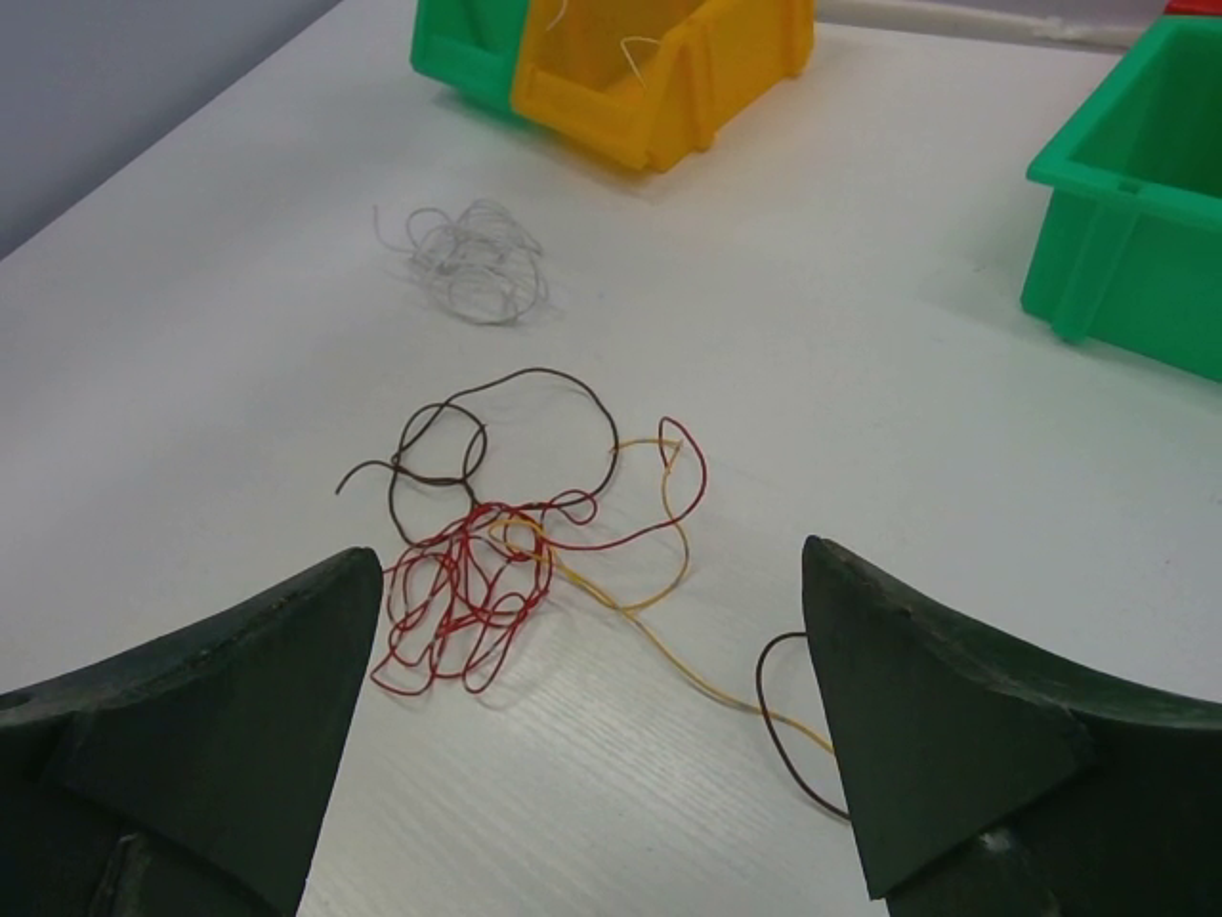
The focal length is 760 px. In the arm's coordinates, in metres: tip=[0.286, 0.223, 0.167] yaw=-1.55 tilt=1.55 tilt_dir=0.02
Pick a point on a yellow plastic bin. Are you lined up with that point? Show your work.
Yellow plastic bin: at (701, 58)
Going straight down, the gripper lands at: (693, 779)
Gap right in the picture ≈ 0.043 m
Gap up in the picture ≈ 0.348 m
Picture right, in the arm's axes = (cos(yaw), sin(yaw)) = (cos(-1.55), sin(-1.55)) = (0.021, -1.000)
Picture up, in the arm's axes = (-sin(yaw), cos(yaw)) = (1.000, 0.021)
Move = gap right × picture right + gap up × picture up = 0.043 × (0.021, -1.000) + 0.348 × (1.000, 0.021) = (0.349, -0.036) m
Goal = tip + move = (0.286, 0.223) + (0.349, -0.036) = (0.635, 0.187) m
Length of the move = √(0.349² + (-0.036)²) = 0.351 m
Lined up (within 0.02 m)? 0.351 ≥ 0.02, so no
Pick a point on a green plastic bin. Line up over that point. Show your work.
Green plastic bin: at (1127, 266)
Going straight down, the gripper lands at: (693, 779)
Gap right in the picture ≈ 0.189 m
Gap up in the picture ≈ 0.159 m
Picture right, in the arm's axes = (cos(yaw), sin(yaw)) = (cos(-1.55), sin(-1.55)) = (0.021, -1.000)
Picture up, in the arm's axes = (-sin(yaw), cos(yaw)) = (1.000, 0.021)
Move = gap right × picture right + gap up × picture up = 0.189 × (0.021, -1.000) + 0.159 × (1.000, 0.021) = (0.163, -0.186) m
Goal = tip + move = (0.286, 0.223) + (0.163, -0.186) = (0.449, 0.037) m
Length of the move = √(0.163² + (-0.186)²) = 0.247 m
Lined up before the move (within 0.02 m)? 0.247 ≥ 0.02, so no
